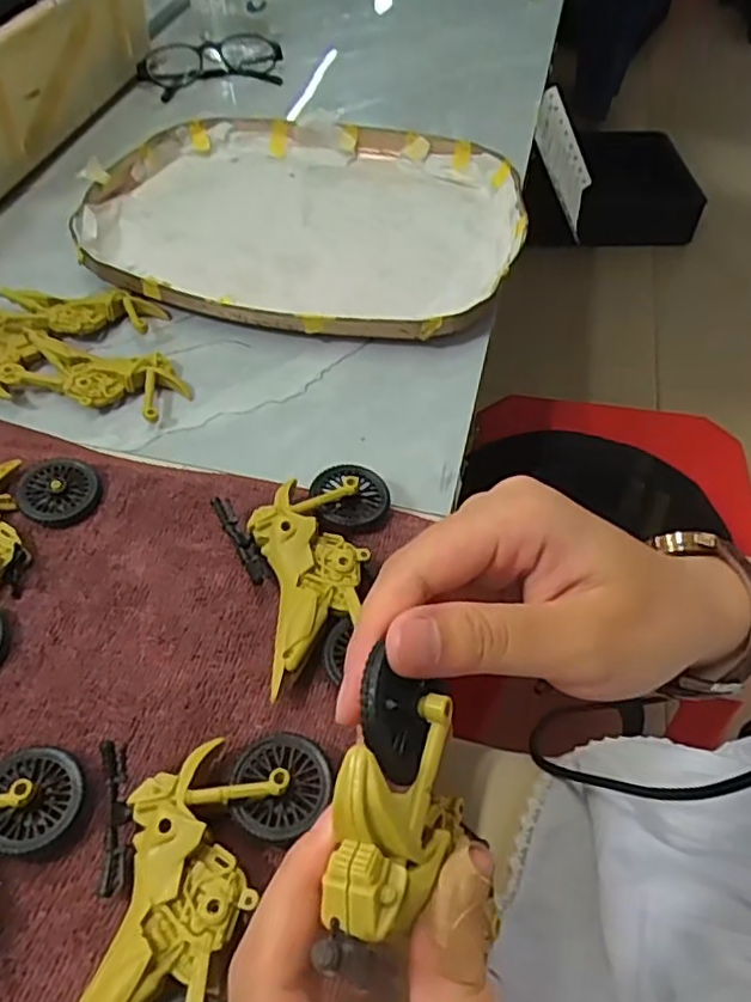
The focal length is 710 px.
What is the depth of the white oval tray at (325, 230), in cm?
50.2
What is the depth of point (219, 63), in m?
0.636
